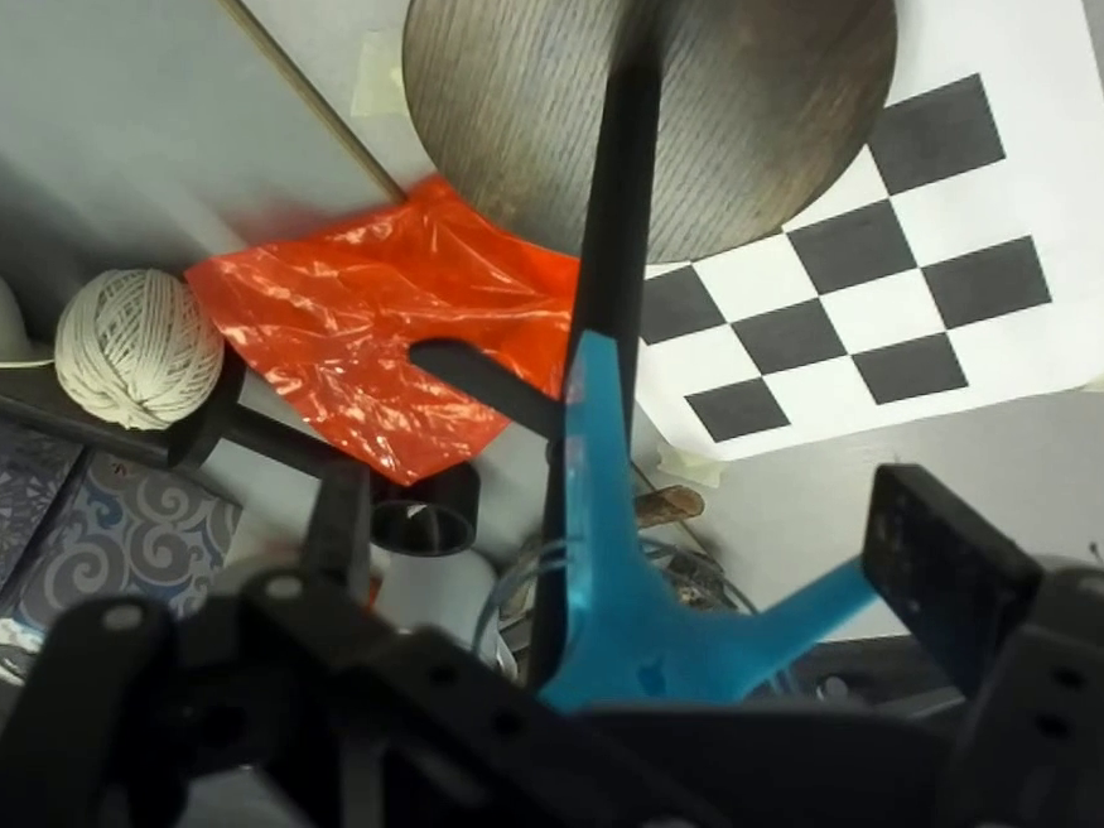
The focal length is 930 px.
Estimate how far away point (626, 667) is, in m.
0.145
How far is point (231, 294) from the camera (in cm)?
42.0
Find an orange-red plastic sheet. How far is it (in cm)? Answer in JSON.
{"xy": [321, 302], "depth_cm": 41.6}
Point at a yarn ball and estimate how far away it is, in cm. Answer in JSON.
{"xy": [135, 333], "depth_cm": 42.7}
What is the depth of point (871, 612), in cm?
56.7
